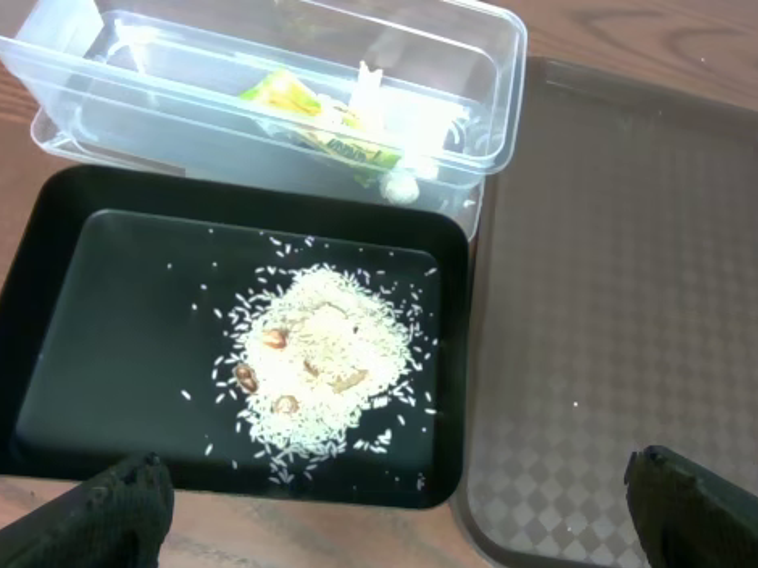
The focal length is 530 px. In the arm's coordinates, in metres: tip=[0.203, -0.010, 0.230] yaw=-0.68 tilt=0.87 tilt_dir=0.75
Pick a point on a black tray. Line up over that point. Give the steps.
Black tray: at (145, 244)
Going straight down, the gripper lands at: (326, 500)
Error right in the picture ~ -0.132 m
Error up in the picture ~ 0.161 m
Picture right, in the arm's axes = (cos(yaw), sin(yaw)) = (cos(-0.68), sin(-0.68)) = (0.778, -0.629)
Picture up, in the arm's axes = (-sin(yaw), cos(yaw)) = (0.629, 0.778)
Move = error right * picture right + error up * picture up = -0.132 * (0.778, -0.629) + 0.161 * (0.629, 0.778) = (-0.001, 0.208) m
Goal = tip + move = (0.203, -0.010) + (-0.001, 0.208) = (0.202, 0.198) m
Length of the move = sqrt((-0.001)**2 + 0.208**2) = 0.208 m
Lined up already (within 0.02 m)? 0.208 >= 0.02, so no
